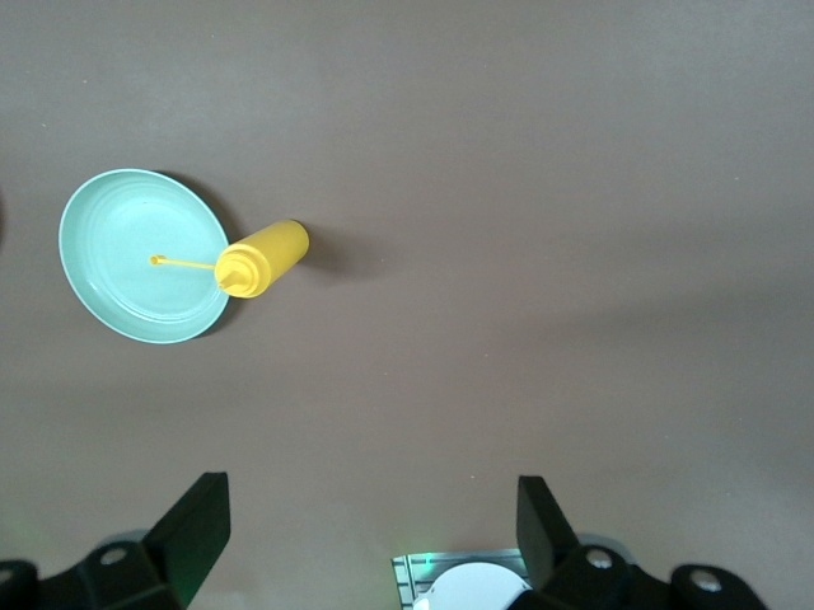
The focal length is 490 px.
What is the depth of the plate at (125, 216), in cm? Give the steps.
True span ≈ 19.5 cm
Edges: (143, 170), (143, 341)
Apparent span = 341 - 170 = 171 px
Depth = focal length · true span / apparent span = 490 · 19.5 / 171 = 55.9 cm
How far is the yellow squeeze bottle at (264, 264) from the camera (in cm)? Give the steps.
True span ≈ 4.5 cm
Edges: (250, 235), (273, 280)
Apparent span = √((273 - 250)² + (280 - 235)²) = 51 px
Depth = focal length · true span / apparent span = 490 · 4.5 / 51 = 43.2 cm
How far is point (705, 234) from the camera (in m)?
0.506
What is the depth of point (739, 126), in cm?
47.2
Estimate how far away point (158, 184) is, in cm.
52.6
